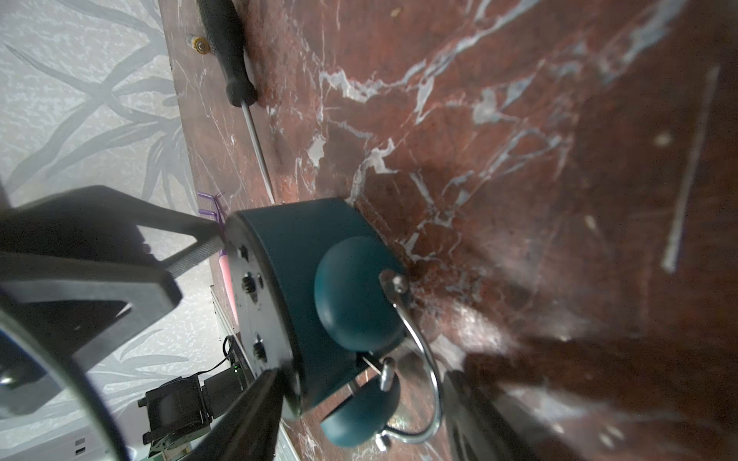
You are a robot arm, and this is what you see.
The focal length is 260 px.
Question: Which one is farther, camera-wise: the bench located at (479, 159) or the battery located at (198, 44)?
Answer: The battery is the more distant one.

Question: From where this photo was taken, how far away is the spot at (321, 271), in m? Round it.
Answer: It's about 0.08 m away.

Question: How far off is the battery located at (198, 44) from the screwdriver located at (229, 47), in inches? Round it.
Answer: Best guess: 5 in.

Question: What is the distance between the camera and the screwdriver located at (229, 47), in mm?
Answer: Estimated at 186 mm.

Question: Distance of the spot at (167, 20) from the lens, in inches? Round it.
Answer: 17 in or so.

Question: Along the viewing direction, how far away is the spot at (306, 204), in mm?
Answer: Close to 120 mm.

